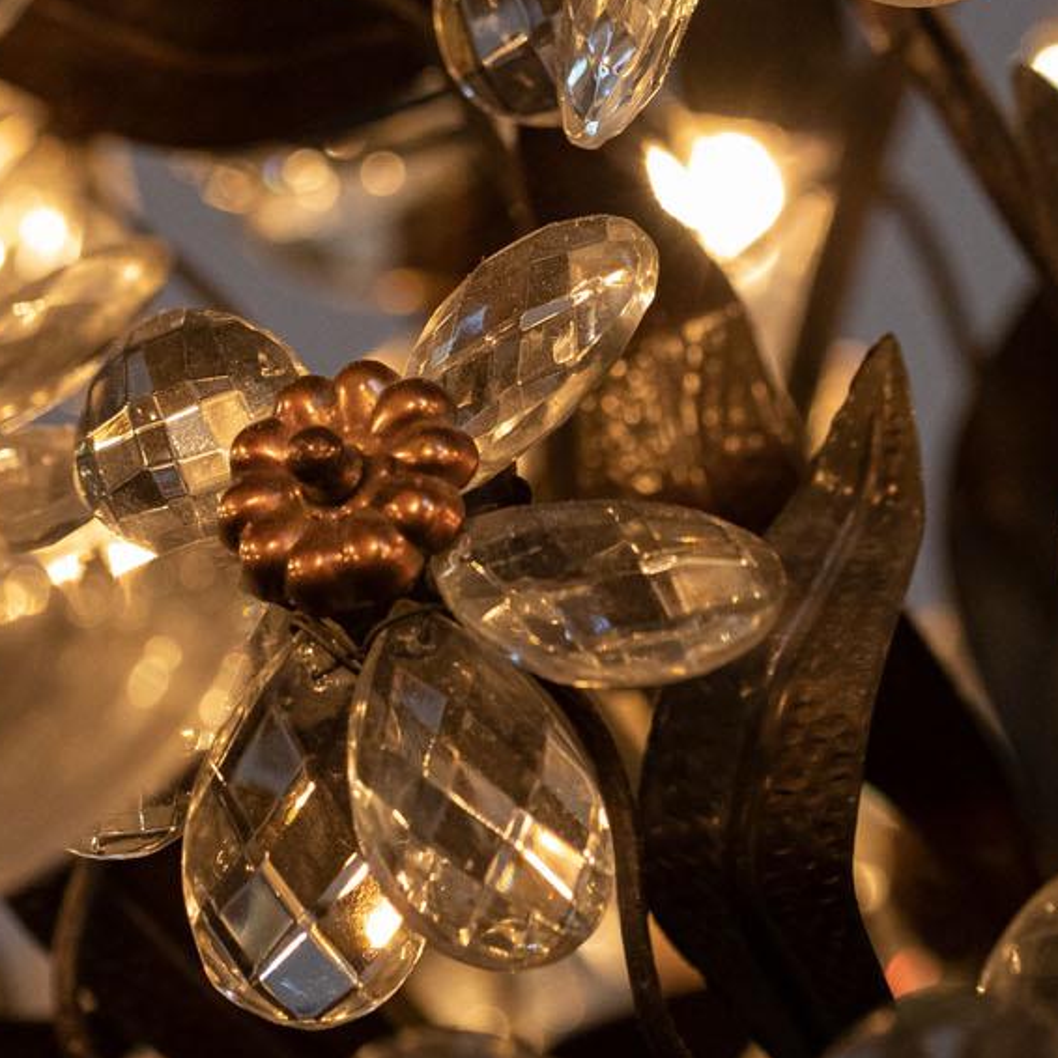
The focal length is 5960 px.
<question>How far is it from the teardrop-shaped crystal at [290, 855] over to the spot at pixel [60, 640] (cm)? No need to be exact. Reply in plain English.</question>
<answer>~9 cm</answer>
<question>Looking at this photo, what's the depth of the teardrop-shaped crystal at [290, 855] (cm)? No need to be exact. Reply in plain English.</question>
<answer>45 cm.</answer>
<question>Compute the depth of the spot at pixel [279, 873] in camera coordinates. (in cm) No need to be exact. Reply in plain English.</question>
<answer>Around 45 cm.</answer>
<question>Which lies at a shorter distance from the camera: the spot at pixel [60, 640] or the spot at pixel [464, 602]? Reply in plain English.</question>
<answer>The spot at pixel [60, 640] is closer to the camera.</answer>
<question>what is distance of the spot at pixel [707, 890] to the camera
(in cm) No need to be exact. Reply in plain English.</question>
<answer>46 cm from the camera.</answer>
